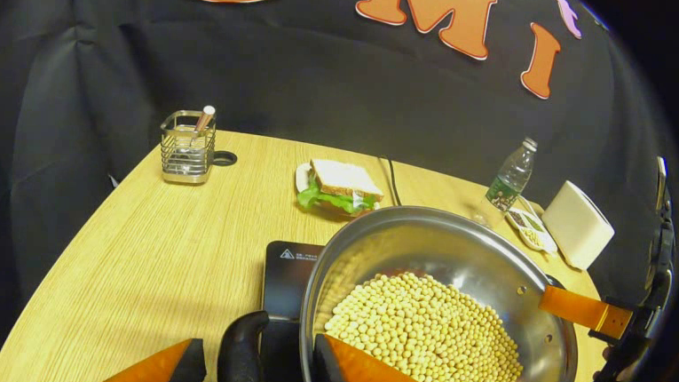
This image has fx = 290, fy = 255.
Which would the camera see as farther away: point (179, 339) or the steel pot at (440, 254)?
(1) the steel pot at (440, 254)
(2) point (179, 339)
1
What's the depth of the black induction cooktop at (289, 271) in this frame?
(1) 18 cm
(2) 27 cm
2
please estimate depth for point (181, 33)
(1) 50 cm
(2) 154 cm
(3) 106 cm
(4) 73 cm
1
In this picture, how far from the camera is point (89, 346)?
(1) 102 cm
(2) 54 cm
(3) 28 cm
(4) 15 cm
4
which one closer to camera, point (120, 281) or point (441, 143)?
(1) point (441, 143)
(2) point (120, 281)
2
depth of point (276, 242)
(1) 31 cm
(2) 10 cm
(3) 18 cm
(4) 6 cm
1
Would point (310, 194) be more than 28 cm from the camera in this shot?
(1) No
(2) Yes
2
how far is the black induction cooktop at (289, 271) from the steel pot at (440, 254) in real life
(1) 23 cm
(2) 12 cm
(3) 17 cm
(4) 33 cm
3
